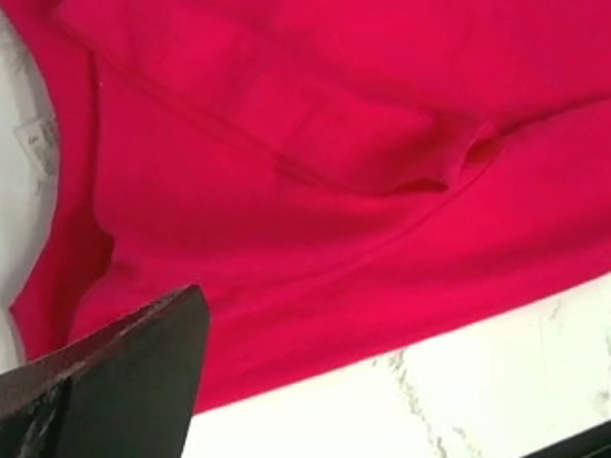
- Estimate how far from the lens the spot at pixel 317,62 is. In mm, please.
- 342 mm
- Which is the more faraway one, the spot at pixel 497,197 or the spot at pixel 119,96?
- the spot at pixel 497,197
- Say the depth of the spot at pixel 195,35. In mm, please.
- 314 mm
